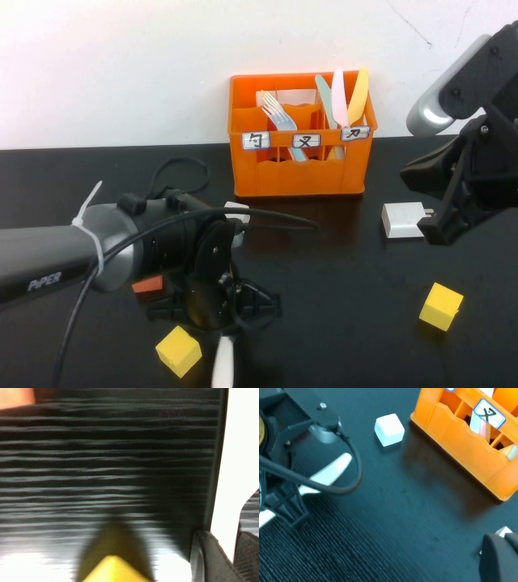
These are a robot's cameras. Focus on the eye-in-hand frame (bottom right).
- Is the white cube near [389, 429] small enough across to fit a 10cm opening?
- Yes.
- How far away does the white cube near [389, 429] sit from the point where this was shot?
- 0.41m.
